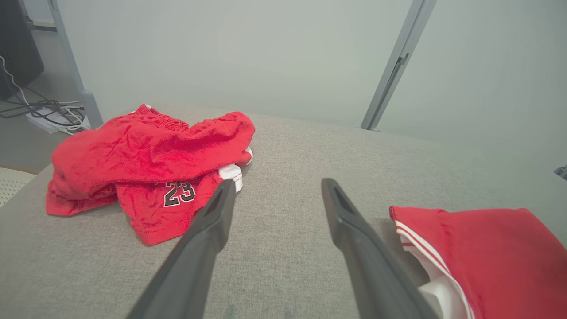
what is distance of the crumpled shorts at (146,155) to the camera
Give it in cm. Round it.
24 cm
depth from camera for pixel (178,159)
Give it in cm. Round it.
26 cm
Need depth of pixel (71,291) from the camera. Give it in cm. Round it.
17 cm
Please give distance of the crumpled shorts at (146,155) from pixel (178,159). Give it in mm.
33 mm
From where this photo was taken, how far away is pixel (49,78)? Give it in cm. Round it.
134 cm
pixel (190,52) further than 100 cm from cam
no
